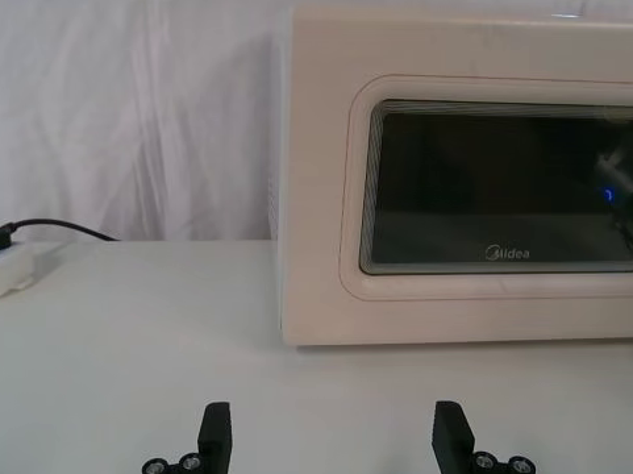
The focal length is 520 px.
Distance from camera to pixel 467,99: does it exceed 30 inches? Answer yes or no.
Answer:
No
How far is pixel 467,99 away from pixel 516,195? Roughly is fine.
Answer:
3 inches
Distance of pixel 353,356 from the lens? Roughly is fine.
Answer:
16 inches
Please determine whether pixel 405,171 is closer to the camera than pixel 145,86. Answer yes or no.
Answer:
Yes
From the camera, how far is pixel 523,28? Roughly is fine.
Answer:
13 inches
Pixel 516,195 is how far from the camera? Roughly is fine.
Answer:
15 inches
